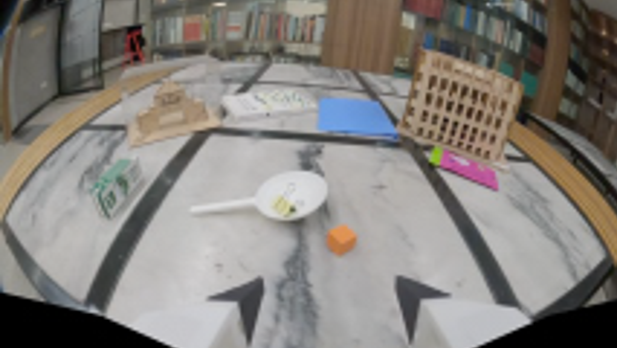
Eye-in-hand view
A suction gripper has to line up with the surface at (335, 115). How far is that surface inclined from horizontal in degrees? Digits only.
3
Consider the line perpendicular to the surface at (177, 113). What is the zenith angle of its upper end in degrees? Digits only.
85
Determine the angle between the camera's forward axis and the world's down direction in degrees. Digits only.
57
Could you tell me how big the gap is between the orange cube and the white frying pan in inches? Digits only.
2
